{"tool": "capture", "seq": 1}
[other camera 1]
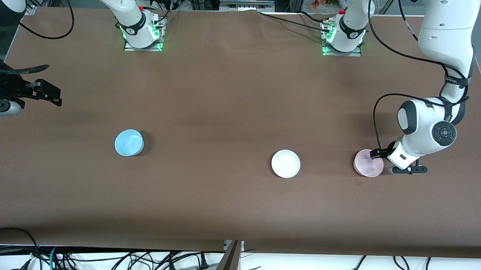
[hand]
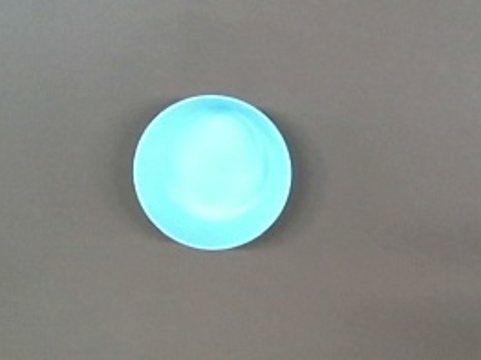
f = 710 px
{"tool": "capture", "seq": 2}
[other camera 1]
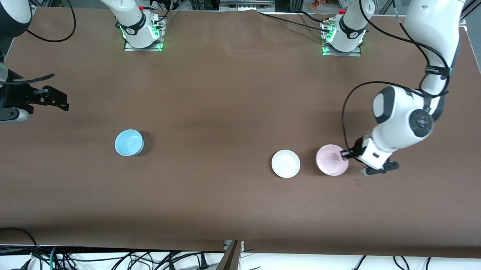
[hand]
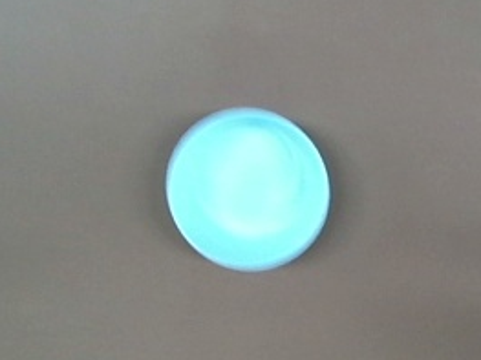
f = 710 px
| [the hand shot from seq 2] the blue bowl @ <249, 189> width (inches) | 4.9 |
